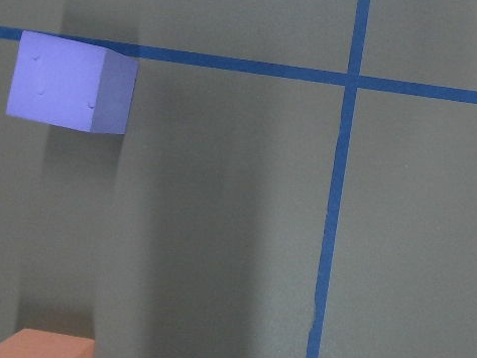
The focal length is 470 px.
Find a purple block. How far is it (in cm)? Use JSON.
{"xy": [70, 84], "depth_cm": 32.3}
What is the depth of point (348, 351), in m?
0.380
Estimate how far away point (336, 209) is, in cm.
38.0
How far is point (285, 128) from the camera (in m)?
0.381
